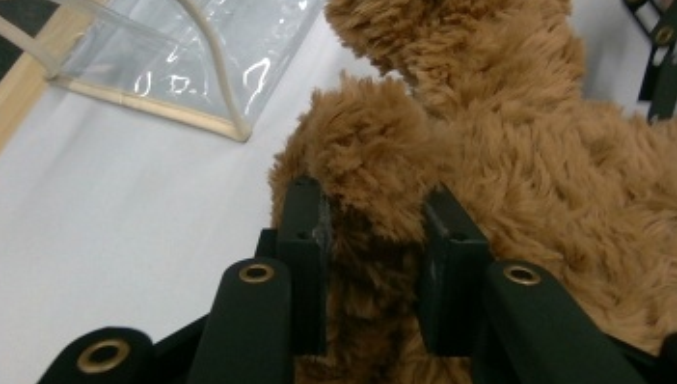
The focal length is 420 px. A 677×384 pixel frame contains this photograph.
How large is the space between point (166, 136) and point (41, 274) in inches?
4.90

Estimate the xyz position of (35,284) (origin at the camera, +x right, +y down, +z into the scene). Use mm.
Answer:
(-202, 62, 273)

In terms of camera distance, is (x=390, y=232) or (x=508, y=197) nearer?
(x=390, y=232)

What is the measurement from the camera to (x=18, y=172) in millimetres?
316

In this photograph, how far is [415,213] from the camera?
0.10 m

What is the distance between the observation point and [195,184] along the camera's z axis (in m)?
0.28

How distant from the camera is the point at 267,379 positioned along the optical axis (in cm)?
5.0

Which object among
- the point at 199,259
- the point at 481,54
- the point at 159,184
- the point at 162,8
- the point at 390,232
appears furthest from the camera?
the point at 162,8

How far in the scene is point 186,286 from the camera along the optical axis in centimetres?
25.3

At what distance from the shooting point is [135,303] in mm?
255

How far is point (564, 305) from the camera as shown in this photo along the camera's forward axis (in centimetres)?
6.4

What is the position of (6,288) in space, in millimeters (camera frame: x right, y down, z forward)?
(-224, 65, 276)

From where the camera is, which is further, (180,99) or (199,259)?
(180,99)

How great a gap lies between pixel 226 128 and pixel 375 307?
22.2 centimetres

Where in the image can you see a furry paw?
(371,149)

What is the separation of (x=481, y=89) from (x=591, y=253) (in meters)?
0.07

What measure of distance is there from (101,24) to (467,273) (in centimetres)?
41.1

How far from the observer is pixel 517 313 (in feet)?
0.20
